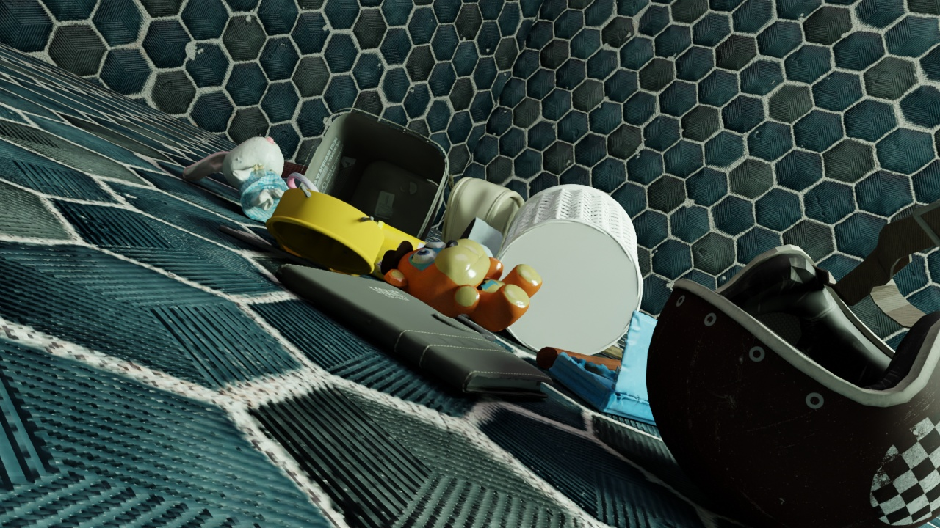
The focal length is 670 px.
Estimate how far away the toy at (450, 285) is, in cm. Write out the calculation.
Edge pixels: (387, 251), (523, 314)
Physical span ≈ 16.4 cm
Span in pixels = √((523 − 387)² + (314 − 251)²) = 150 px
Depth = focal length × physical span ÷ span in pixels = 670 × 16.4 ÷ 150 = 73.3 cm
